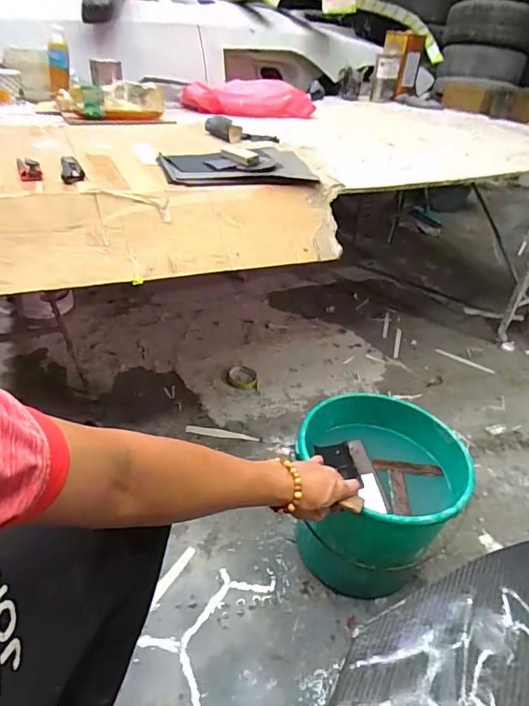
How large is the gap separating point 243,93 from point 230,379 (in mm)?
966

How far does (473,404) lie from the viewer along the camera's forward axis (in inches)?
49.45

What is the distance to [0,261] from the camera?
2.127 feet

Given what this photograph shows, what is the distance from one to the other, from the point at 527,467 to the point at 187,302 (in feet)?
3.669

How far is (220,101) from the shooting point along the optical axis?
1.495m

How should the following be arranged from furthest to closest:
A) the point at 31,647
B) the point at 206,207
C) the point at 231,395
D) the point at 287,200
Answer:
the point at 231,395 → the point at 287,200 → the point at 206,207 → the point at 31,647

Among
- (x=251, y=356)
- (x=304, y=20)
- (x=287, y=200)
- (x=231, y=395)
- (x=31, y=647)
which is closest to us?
(x=31, y=647)

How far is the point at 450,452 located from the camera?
77.8 cm

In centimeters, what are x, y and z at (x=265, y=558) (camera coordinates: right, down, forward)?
(0.2, 38.0, 83.6)

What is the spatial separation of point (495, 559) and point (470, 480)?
0.482ft

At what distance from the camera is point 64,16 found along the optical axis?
4.741ft

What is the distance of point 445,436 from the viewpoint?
0.787 metres

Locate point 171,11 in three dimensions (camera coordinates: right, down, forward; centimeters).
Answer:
(-34.8, -128.2, 169.9)

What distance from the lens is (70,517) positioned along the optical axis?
14.31 inches

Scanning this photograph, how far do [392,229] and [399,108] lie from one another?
53.5cm

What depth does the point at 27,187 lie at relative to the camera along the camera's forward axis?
769 mm

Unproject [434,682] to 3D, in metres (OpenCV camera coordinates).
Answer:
(0.174, 0.337, 0.463)

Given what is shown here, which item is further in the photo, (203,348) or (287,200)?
(203,348)

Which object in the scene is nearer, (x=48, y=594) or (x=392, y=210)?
(x=48, y=594)

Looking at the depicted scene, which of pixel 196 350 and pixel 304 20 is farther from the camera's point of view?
pixel 304 20

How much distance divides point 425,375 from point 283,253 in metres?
0.739

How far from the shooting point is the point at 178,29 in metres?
1.767

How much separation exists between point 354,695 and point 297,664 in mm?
259
